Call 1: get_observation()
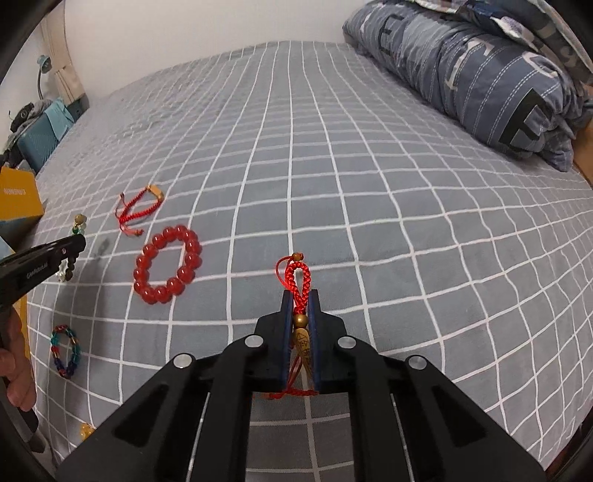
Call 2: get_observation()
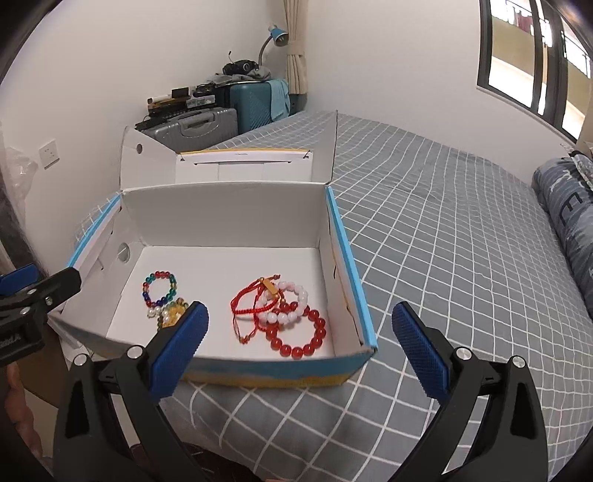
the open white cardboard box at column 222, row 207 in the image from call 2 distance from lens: 321 millimeters
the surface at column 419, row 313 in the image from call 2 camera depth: 290 millimeters
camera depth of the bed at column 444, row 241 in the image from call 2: 441 millimeters
